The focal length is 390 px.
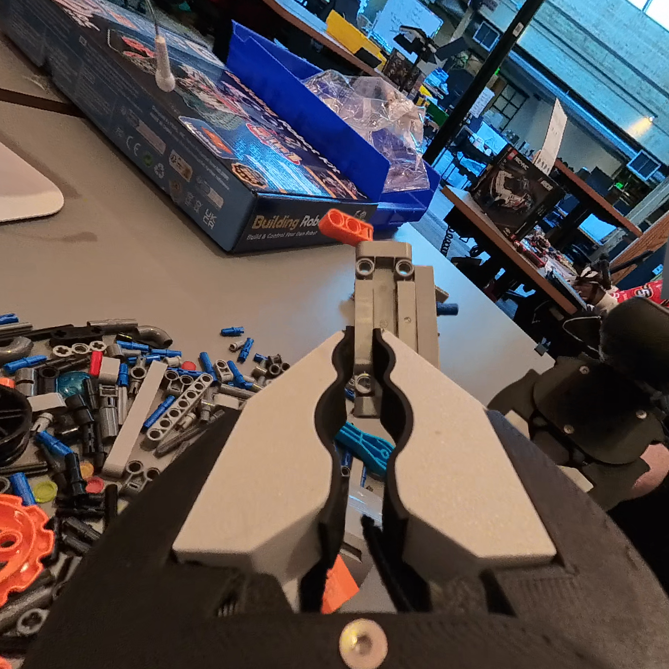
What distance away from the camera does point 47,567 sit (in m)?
0.14

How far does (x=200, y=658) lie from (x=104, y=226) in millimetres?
311

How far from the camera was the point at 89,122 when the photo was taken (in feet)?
1.28

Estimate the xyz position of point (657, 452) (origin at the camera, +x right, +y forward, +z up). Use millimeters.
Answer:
(243, 260, -90)

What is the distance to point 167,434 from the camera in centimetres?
20.1

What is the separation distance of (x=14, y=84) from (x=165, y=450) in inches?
14.21

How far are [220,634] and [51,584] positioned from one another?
13.1 centimetres

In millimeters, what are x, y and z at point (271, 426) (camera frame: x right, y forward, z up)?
(-14, 90, -22)

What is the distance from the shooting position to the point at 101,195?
0.32m

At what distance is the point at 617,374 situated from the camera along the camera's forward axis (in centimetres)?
22.9

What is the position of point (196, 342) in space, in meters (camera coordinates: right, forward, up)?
(-0.087, 0.259, -0.008)

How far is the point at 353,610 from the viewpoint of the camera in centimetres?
17.9

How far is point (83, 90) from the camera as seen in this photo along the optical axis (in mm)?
385

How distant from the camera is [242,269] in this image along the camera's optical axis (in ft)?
1.15

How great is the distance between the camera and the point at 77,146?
0.35 meters

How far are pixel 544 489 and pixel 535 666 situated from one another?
0.03 meters
